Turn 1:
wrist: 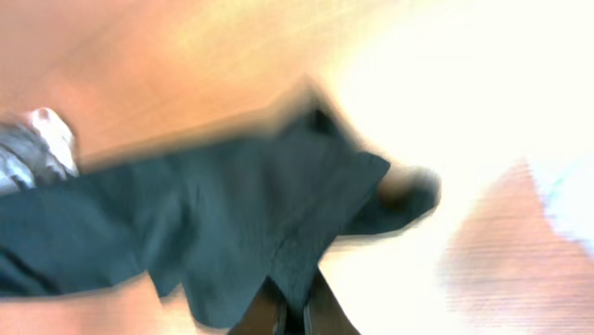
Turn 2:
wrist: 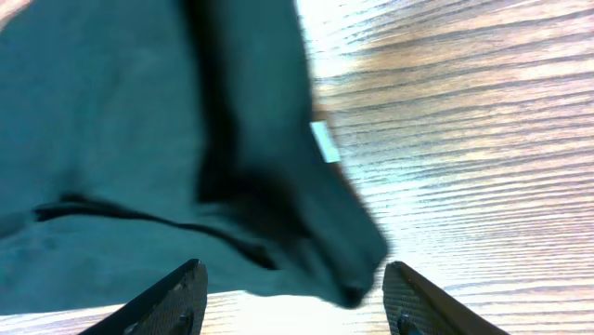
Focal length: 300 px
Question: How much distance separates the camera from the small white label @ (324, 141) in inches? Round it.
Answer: Roughly 7 inches from the viewpoint.

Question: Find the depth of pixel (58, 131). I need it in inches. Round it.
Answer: 7 inches or so.

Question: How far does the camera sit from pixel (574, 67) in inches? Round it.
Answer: Pixel (574, 67) sits about 5 inches away.

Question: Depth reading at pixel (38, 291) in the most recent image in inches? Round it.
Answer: Around 10 inches.

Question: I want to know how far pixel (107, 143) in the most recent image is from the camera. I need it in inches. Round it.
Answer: It's about 7 inches away.

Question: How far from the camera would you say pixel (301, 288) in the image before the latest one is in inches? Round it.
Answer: I'd say 3 inches.

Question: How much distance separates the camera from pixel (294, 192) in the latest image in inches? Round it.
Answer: I'd say 7 inches.

